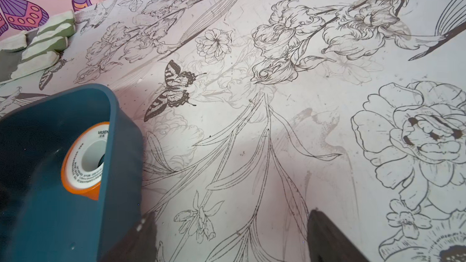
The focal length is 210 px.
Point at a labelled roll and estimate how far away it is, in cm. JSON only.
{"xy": [83, 159], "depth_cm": 21.8}
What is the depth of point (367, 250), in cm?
14.8
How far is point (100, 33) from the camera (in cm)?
38.8
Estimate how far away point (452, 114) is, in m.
0.18
